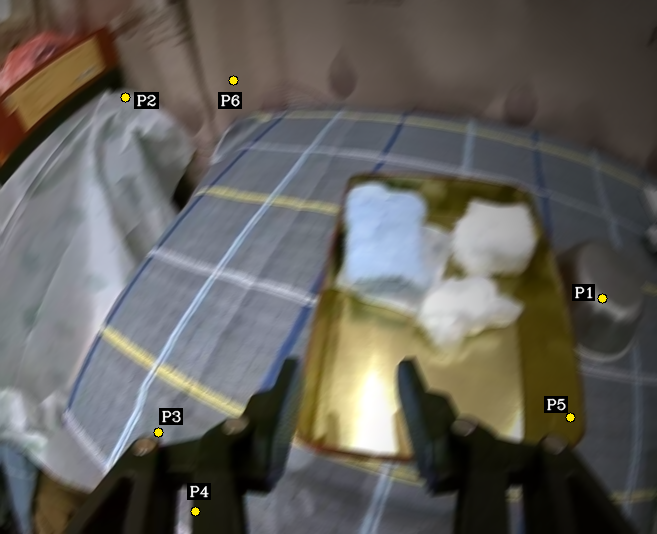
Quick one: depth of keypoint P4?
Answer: Keypoint P4 sits about 45 millimetres away.
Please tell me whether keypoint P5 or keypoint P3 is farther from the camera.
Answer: Keypoint P3, it's more distant.
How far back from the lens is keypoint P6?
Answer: The depth is 441 millimetres.
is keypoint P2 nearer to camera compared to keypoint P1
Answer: No.
